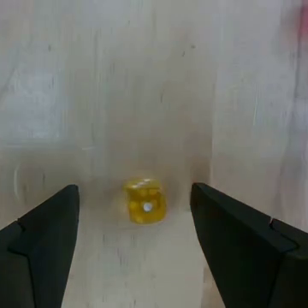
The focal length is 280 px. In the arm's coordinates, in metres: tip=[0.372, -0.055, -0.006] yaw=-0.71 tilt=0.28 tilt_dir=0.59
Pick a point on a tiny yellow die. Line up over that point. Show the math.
Tiny yellow die: at (143, 201)
Going straight down, the gripper lands at: (141, 198)
Error right in the picture ≈ 0.001 m
Error up in the picture ≈ -0.001 m
Picture right, in the arm's axes = (cos(yaw), sin(yaw)) = (cos(-0.71), sin(-0.71)) = (0.758, -0.652)
Picture up, in the arm's axes = (-sin(yaw), cos(yaw)) = (0.652, 0.758)
Move = error right × picture right + error up × picture up = 0.001 × (0.758, -0.652) + (-0.001) × (0.652, 0.758) = (0.000, -0.001) m
Target = tip + move = (0.372, -0.055) + (0.000, -0.001) = (0.372, -0.056) m
Length of the move = √(0.000² + (-0.001)²) = 0.001 m
Lined up to begin with (within 0.02 m)? 0.001 < 0.02, so yes
